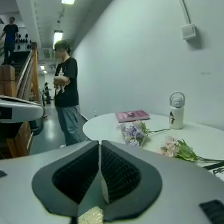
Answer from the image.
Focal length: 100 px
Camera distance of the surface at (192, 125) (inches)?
23.2 inches
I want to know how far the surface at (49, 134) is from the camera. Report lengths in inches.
86.6 inches
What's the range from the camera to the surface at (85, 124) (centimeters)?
77.5 centimeters
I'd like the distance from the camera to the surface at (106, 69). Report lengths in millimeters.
1476 millimeters
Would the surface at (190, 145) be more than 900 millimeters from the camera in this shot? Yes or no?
No
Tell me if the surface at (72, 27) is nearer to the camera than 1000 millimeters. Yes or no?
No
